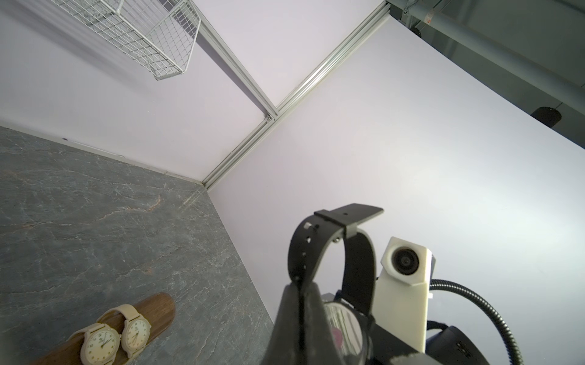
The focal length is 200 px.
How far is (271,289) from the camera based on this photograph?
657 millimetres

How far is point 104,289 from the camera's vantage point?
0.33 meters

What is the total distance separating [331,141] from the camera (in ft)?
2.41

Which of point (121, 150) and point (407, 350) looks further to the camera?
point (121, 150)

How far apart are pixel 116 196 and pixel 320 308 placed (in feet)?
1.82

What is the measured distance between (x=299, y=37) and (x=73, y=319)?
0.77 m

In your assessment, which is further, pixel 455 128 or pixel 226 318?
pixel 455 128

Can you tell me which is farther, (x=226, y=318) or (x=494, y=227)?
(x=494, y=227)

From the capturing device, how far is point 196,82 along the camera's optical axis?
0.56 metres

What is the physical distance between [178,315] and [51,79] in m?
0.49

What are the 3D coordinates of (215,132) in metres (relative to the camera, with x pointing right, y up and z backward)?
(-0.278, 0.158, -0.722)

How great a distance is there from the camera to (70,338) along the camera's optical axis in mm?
216

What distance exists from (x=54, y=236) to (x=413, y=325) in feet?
1.61

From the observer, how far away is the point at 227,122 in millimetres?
724

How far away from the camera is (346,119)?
28.89 inches

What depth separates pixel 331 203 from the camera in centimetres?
68.4

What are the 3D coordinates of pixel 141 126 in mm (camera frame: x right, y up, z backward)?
(-414, 136, -554)

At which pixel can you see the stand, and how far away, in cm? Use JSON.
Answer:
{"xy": [158, 310], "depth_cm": 28.8}
